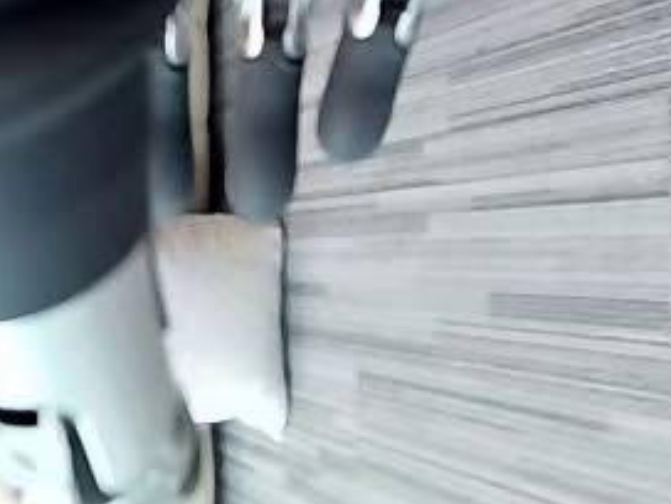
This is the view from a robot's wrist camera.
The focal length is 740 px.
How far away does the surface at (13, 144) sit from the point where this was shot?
Somewhere near 9.8 cm.
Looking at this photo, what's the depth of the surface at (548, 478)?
The camera is 86.0 cm from the surface at (548, 478).
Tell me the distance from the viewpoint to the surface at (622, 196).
Roughly 75.0 cm.
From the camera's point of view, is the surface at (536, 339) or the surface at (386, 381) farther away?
That's the surface at (386, 381).
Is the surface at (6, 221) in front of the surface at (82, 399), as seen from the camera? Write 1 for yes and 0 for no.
1
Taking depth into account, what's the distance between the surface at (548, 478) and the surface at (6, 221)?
About 82.9 cm.
